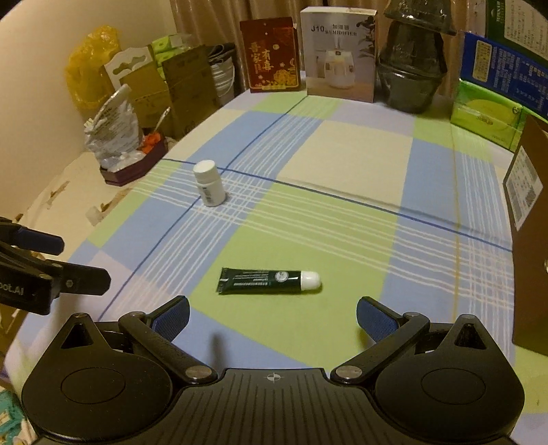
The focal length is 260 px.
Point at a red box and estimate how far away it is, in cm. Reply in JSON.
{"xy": [270, 56], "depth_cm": 40.8}
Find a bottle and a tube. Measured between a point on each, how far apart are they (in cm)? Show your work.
Bottle: at (209, 188), depth ~ 26.1 cm
Tube: at (269, 281), depth ~ 19.5 cm
Offset across the image ~ 10.6 cm
Depth offset = 26.1 - 19.5 = 6.6 cm
Total distance = sqrt(offset across the image**2 + depth offset**2) = sqrt(10.6**2 + 6.6**2) = 12.5 cm
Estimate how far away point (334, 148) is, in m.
0.32
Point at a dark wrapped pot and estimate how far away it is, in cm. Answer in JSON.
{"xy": [411, 65], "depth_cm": 30.3}
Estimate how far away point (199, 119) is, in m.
1.12
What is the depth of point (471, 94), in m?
0.28
